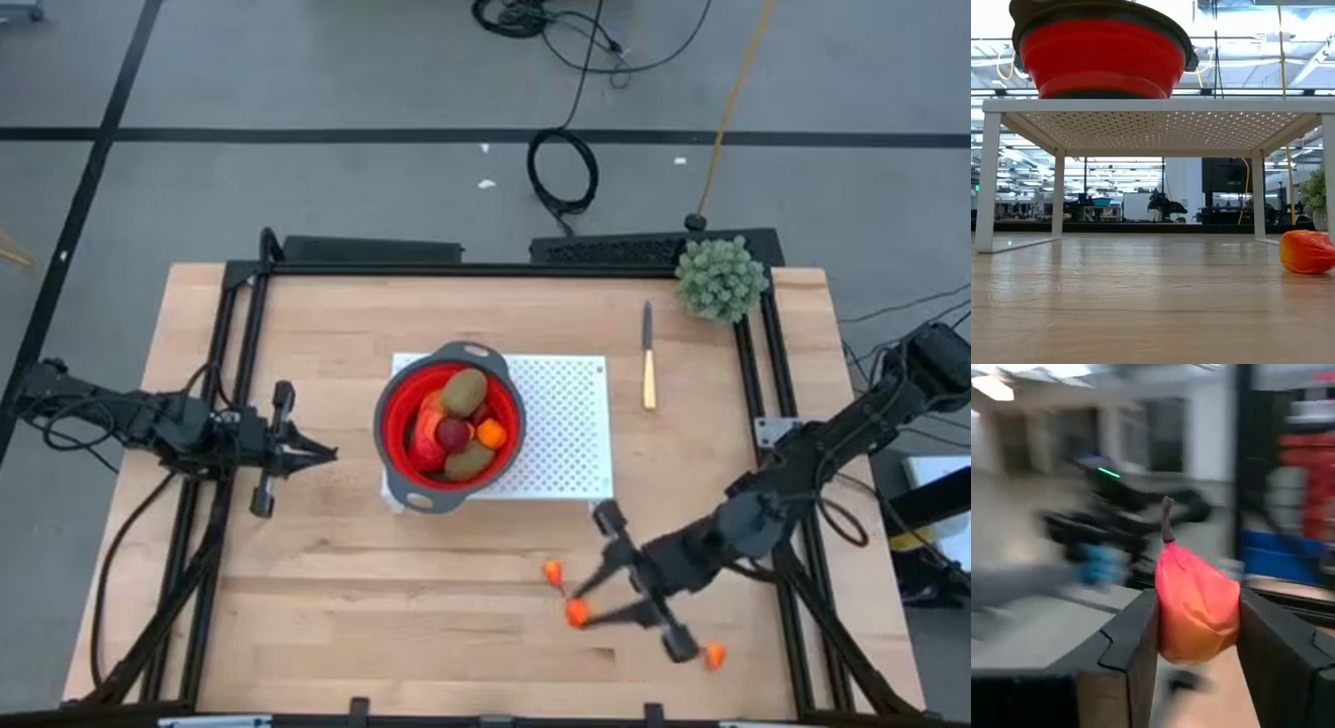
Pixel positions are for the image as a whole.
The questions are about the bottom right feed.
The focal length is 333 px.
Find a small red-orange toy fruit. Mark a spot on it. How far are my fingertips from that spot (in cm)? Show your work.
Where the fingertips would meet: at (1194, 601), depth ≈ 10.9 cm
Small red-orange toy fruit: at (1197, 614), depth ≈ 9.3 cm
Ahead = object depth − fingertip depth = 9.3 − 10.9 = -1.6 cm
Right of the fingertips ≈ -0.1 cm
Down from the fingertips ≈ 0.1 cm
Distance = √(ahead² + right² + down²) = √((-1.6)² + (-0.1)² + 0.1²) = 1.6 cm
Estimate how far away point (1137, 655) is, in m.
0.07
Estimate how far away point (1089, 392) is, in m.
5.08
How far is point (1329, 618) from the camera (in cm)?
58.5
